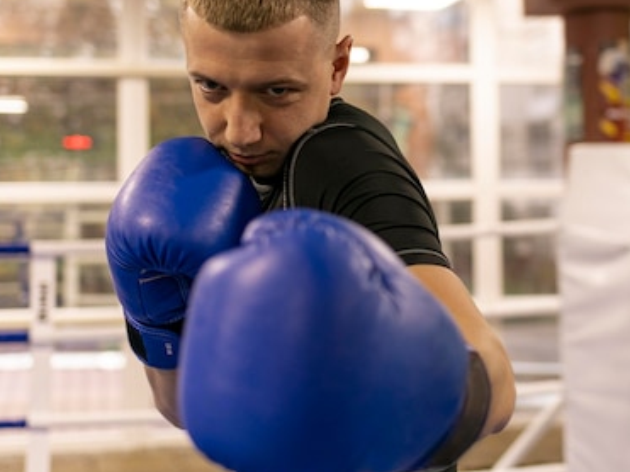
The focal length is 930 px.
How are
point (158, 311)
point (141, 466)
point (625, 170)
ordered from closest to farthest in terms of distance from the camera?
point (158, 311), point (625, 170), point (141, 466)

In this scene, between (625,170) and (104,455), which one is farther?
(104,455)

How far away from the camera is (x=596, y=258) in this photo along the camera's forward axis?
2816 millimetres

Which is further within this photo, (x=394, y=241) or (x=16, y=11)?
(x=16, y=11)

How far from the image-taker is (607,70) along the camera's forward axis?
4.40 m

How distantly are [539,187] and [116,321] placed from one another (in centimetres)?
228

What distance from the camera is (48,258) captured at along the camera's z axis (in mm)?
2499

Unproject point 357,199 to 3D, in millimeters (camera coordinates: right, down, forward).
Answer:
(34, -29, 747)

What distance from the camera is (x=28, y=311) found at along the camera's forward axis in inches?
174

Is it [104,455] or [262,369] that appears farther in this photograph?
[104,455]

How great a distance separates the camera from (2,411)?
15.9ft

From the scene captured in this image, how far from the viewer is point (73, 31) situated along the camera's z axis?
4.47m

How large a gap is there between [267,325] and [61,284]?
4.21 m

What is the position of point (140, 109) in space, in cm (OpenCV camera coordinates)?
(-85, -61, 448)

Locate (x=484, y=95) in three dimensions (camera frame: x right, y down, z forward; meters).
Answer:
(0.87, -0.72, 4.85)

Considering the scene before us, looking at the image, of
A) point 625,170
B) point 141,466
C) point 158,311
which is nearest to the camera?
point 158,311

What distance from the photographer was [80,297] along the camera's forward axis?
4.57m

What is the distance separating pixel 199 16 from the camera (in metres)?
0.77

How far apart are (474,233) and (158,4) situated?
7.58 ft

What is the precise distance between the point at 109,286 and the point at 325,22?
4066mm

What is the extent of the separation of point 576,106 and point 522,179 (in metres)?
0.67

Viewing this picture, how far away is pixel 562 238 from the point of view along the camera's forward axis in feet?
9.56

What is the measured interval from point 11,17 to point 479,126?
2.39m
